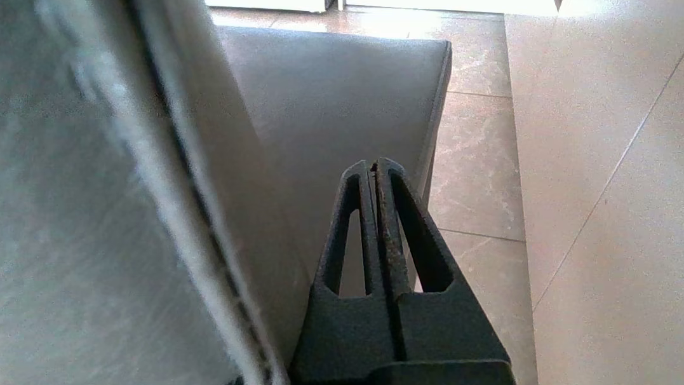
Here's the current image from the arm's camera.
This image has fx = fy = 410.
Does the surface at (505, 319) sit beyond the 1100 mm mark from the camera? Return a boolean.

false

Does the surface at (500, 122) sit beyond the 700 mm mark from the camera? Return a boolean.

true

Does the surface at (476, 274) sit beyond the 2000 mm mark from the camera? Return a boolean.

false

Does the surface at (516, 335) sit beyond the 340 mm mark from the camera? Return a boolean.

true

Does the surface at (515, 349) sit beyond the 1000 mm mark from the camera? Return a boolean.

false

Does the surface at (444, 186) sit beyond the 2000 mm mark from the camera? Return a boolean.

false

